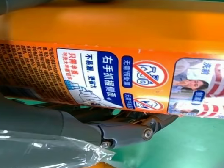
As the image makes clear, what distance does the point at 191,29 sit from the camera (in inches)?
2.88

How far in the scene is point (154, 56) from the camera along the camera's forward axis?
0.076m

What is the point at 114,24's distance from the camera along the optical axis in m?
0.081

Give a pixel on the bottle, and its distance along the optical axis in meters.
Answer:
(189,31), 0.073 meters

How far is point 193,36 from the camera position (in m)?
0.072

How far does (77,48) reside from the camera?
8.3 cm

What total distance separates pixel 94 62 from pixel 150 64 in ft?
0.084

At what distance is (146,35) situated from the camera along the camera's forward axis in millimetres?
76

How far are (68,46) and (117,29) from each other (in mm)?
23

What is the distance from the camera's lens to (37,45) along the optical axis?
0.288 feet

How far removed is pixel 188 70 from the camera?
7.6 centimetres

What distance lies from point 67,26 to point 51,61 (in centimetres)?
1.9

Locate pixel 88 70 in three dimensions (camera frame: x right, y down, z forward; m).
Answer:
(-0.011, -0.007, 0.088)

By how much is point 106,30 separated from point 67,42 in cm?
1.8

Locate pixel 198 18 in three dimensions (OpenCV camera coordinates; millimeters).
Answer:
(37, -28, 74)
